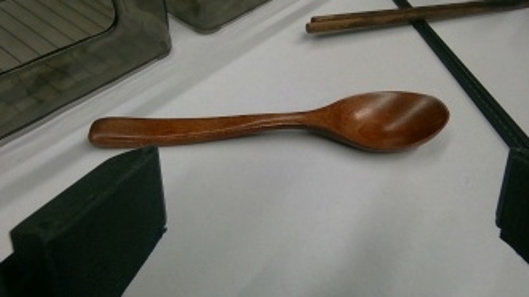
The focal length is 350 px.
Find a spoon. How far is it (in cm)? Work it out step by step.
Location: (383, 122)
Endpoints: (96, 121), (446, 121)
Span in pixels = 446 − 96 = 350 px
Physical span ≈ 18.0 cm
Distance from the camera = focal length × physical span / span in pixels = 350 × 18.0 / 350 = 18.0 cm
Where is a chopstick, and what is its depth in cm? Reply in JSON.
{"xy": [329, 23], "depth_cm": 24.6}
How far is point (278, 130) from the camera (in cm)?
19.0
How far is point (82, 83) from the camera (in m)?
0.181
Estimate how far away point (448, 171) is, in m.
0.187
